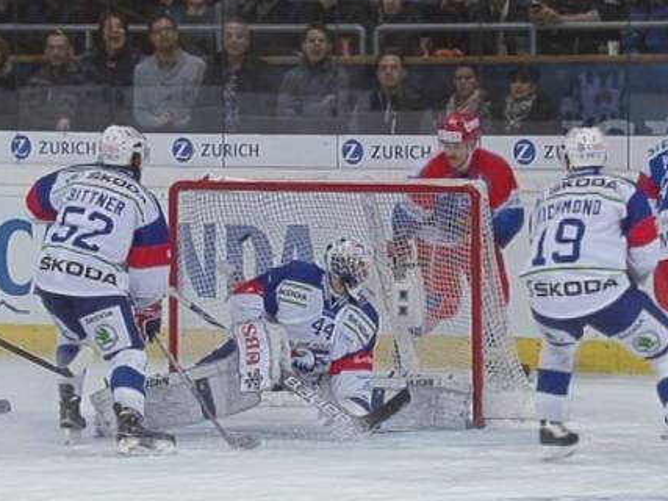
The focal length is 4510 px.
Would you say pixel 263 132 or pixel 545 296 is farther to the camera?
pixel 263 132

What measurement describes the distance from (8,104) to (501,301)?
182 inches

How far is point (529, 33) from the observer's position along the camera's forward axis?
19.6 metres

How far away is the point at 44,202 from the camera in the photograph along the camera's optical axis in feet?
50.5

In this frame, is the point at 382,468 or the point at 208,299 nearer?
the point at 382,468

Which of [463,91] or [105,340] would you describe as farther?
[463,91]

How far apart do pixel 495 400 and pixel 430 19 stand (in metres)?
3.95

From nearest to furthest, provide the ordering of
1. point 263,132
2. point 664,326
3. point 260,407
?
point 664,326 < point 260,407 < point 263,132

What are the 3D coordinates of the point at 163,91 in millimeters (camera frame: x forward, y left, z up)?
(20545, 777, 724)

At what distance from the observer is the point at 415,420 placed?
16.0 meters

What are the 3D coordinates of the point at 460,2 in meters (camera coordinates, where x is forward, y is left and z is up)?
(19.88, -0.56, 1.09)

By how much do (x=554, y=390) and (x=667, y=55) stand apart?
4.85 meters

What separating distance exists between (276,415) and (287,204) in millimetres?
828

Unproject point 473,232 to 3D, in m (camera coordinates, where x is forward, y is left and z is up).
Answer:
(16.53, -0.51, 0.07)

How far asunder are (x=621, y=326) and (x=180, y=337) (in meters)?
2.98

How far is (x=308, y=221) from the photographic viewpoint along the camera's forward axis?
1694 cm

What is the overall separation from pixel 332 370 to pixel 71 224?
123 centimetres

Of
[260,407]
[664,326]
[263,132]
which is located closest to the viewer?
[664,326]

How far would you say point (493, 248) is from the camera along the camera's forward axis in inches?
661

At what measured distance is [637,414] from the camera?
55.4ft

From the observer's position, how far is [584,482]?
13861mm

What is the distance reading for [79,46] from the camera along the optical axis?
20919 millimetres

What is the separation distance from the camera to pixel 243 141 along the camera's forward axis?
20.1 metres
